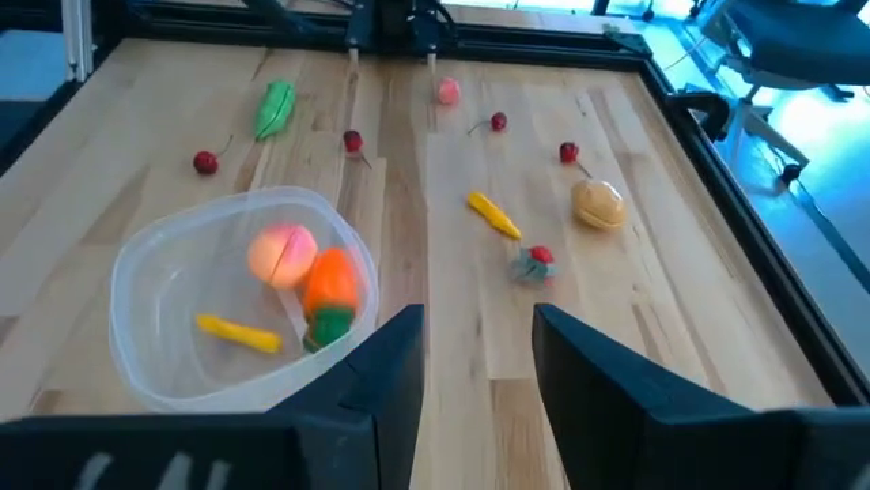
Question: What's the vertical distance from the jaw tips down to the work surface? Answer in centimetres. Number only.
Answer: 22.3

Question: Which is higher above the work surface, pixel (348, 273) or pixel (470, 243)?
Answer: pixel (348, 273)

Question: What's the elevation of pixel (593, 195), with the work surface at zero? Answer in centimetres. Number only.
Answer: 3.3

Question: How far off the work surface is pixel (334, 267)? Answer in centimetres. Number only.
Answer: 4.1

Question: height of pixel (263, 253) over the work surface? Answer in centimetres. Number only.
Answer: 4.6

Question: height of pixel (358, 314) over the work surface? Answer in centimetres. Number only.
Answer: 3.0

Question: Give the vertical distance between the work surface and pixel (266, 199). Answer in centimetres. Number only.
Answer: 4.5

